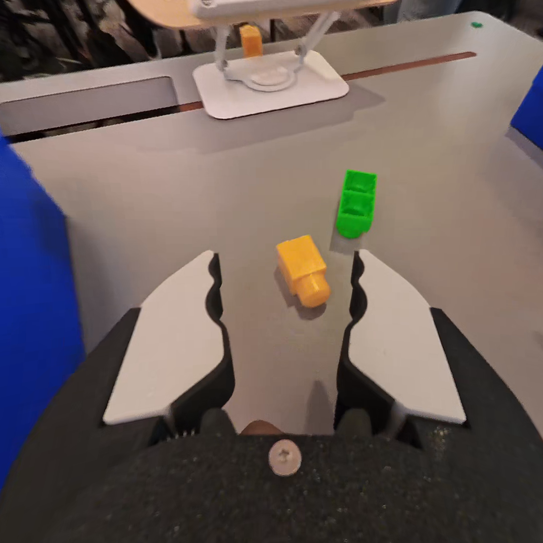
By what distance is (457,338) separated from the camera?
74 mm

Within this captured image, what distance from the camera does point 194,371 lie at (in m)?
0.071

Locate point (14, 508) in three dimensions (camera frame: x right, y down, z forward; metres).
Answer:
(-0.044, 0.041, 0.049)

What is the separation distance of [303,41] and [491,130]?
12.43 inches

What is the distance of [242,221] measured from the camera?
11.63 inches

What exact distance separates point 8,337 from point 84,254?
0.504ft

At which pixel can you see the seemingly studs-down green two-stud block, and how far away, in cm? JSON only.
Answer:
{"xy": [355, 203], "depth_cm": 26.5}

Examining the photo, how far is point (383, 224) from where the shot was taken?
11.14 inches

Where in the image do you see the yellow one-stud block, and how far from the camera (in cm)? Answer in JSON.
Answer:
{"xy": [302, 269], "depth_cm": 22.4}

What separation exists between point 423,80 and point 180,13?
1.239ft

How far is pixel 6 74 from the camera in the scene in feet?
6.424

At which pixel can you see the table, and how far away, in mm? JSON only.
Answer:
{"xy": [437, 194], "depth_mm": 300}

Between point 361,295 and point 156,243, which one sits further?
point 156,243

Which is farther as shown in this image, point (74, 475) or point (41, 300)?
point (41, 300)

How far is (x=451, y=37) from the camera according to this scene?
19.75 inches

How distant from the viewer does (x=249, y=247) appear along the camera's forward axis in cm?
27.7

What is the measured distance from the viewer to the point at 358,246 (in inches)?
10.63

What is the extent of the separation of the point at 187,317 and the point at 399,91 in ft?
1.645

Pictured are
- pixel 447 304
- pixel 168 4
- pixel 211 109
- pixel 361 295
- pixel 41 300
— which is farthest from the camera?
pixel 211 109

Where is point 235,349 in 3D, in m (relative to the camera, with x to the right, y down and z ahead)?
(-0.029, 0.065, 0.226)
